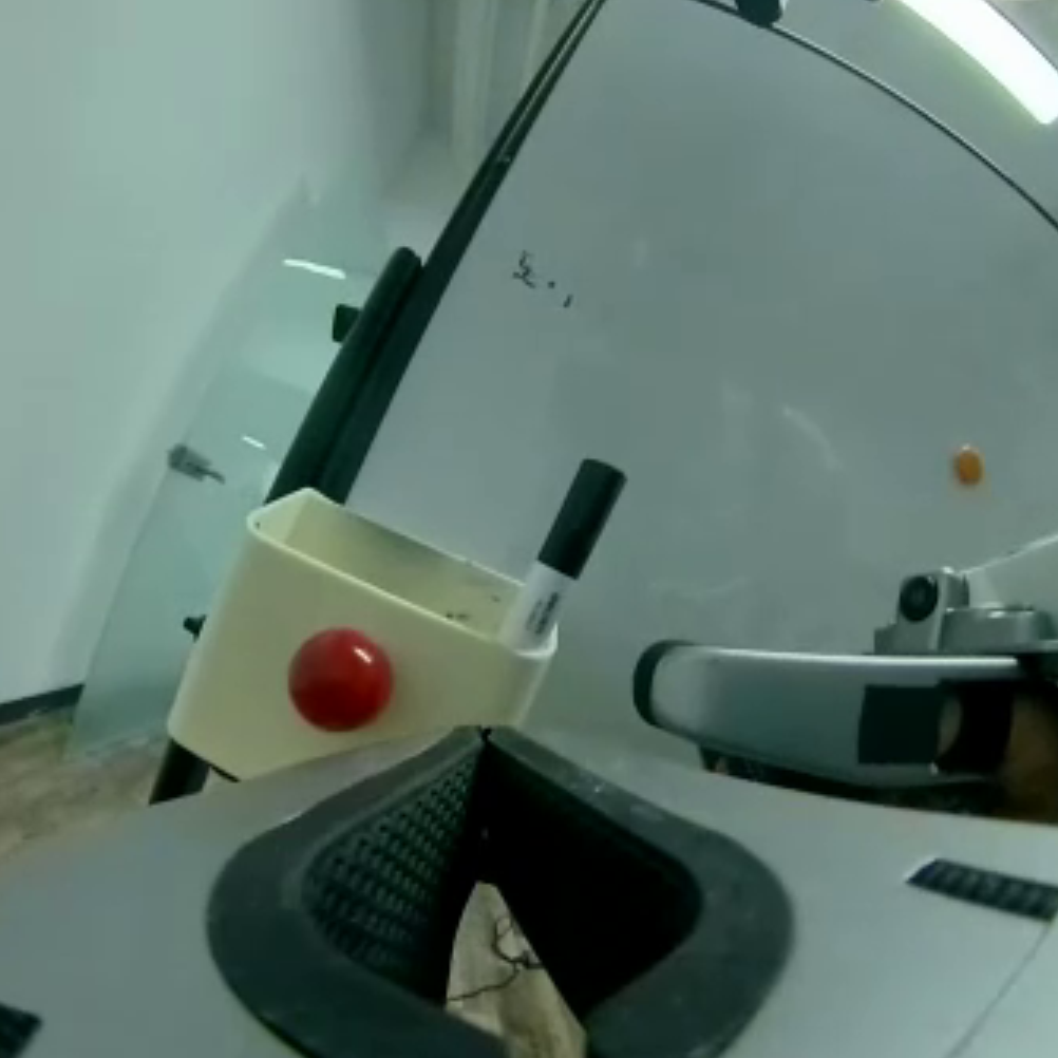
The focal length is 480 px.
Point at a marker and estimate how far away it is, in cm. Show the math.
Position in the image: (593, 489)
Opposite edges: (516, 648), (606, 467)
Size in pixels = √((606 − 516)² + (648 − 467)²) = 202 px
True size ≈ 7.2 cm
Depth = focal length × true size / size in pixels = 480 × 7.2 / 202 = 17.1 cm
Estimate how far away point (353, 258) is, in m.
2.395
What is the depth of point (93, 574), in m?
1.458
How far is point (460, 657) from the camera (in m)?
0.152
